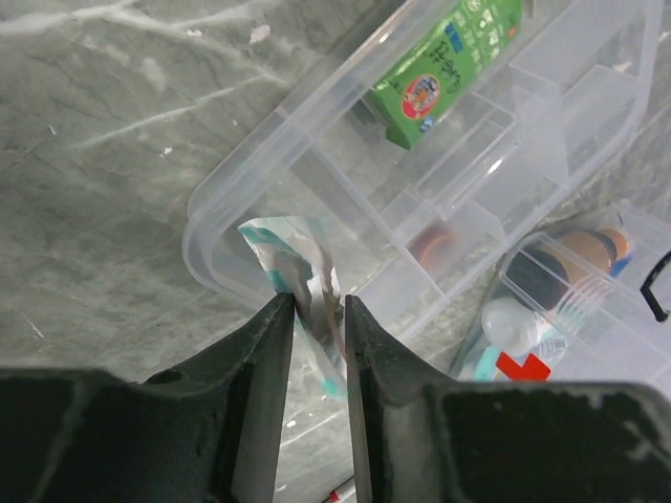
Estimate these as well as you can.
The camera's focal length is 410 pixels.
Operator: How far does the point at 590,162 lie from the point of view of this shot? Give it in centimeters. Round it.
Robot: 23cm.
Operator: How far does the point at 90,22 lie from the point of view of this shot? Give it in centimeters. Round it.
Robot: 10cm.
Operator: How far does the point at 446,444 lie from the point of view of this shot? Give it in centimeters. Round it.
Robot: 4cm.
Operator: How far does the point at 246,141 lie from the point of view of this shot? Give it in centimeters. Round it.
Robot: 14cm.
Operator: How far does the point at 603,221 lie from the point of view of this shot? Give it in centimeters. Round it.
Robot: 33cm.
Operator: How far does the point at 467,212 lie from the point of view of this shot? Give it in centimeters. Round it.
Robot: 23cm.
